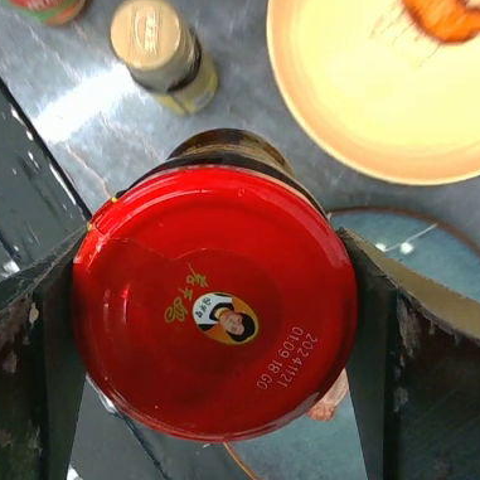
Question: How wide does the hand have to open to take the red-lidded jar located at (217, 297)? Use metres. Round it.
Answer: 0.07 metres.

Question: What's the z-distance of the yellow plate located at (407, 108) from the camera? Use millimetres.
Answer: 329 millimetres.

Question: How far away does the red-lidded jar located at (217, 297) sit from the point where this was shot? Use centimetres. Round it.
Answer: 11 centimetres.

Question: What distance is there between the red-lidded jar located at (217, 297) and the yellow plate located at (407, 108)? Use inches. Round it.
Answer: 10 inches.

